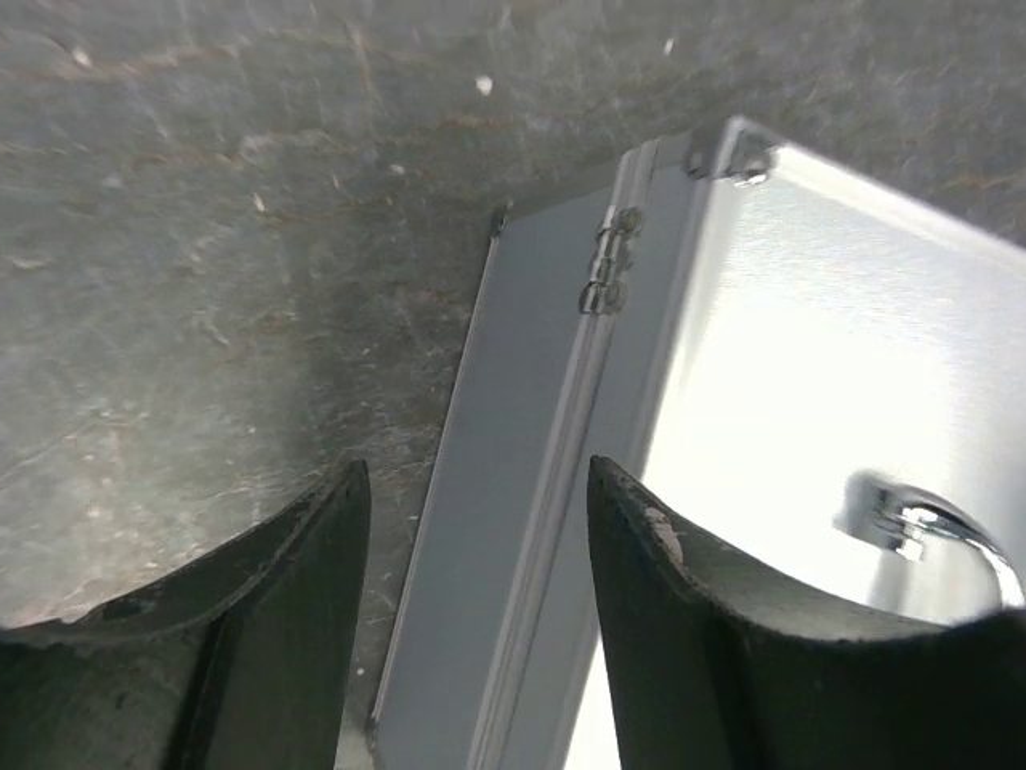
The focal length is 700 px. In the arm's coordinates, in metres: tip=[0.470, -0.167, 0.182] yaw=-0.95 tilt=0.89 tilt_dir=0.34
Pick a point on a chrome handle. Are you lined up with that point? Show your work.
Chrome handle: at (906, 514)
Going straight down, the gripper lands at: (362, 417)
Gap right in the picture: about 0.117 m
Gap up in the picture: about -0.017 m
Picture right, in the arm's axes = (cos(yaw), sin(yaw)) = (cos(-0.95), sin(-0.95)) = (0.582, -0.813)
Picture up, in the arm's axes = (-sin(yaw), cos(yaw)) = (0.813, 0.582)
Move = gap right * picture right + gap up * picture up = 0.117 * (0.582, -0.813) + (-0.017) * (0.813, 0.582) = (0.054, -0.105) m
Goal = tip + move = (0.470, -0.167) + (0.054, -0.105) = (0.524, -0.272) m
Length of the move = sqrt(0.054^2 + (-0.105)^2) = 0.118 m
Lined up (within 0.02 m)? 0.118 >= 0.02, so no
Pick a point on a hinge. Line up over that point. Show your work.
Hinge: at (603, 292)
Going straight down, the gripper lands at: (362, 417)
Gap right in the picture: about 0.050 m
Gap up in the picture: about 0.043 m
Picture right, in the arm's axes = (cos(yaw), sin(yaw)) = (cos(-0.95), sin(-0.95)) = (0.582, -0.813)
Picture up, in the arm's axes = (-sin(yaw), cos(yaw)) = (0.813, 0.582)
Move = gap right * picture right + gap up * picture up = 0.050 * (0.582, -0.813) + 0.043 * (0.813, 0.582) = (0.064, -0.016) m
Goal = tip + move = (0.470, -0.167) + (0.064, -0.016) = (0.534, -0.183) m
Length of the move = sqrt(0.064^2 + (-0.016)^2) = 0.066 m
Already lined up (within 0.02 m)? 0.066 >= 0.02, so no
